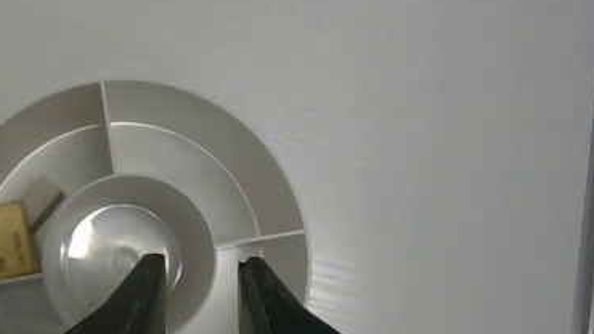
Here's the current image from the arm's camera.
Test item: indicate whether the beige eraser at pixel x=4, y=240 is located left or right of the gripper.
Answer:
In this image, the beige eraser at pixel x=4, y=240 sits on the gripper's left.
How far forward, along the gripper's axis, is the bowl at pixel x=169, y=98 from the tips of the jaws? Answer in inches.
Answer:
To be level with the bowl at pixel x=169, y=98, the gripper must still advance 4.6in.
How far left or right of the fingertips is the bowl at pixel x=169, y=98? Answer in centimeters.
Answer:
For the fingers to line up with the bowl at pixel x=169, y=98, the hand should shift 1.4cm to the left.
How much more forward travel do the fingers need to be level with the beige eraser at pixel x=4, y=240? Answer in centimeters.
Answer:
Along where the gripper points, the separation between its tips and the beige eraser at pixel x=4, y=240 is 7.4cm.
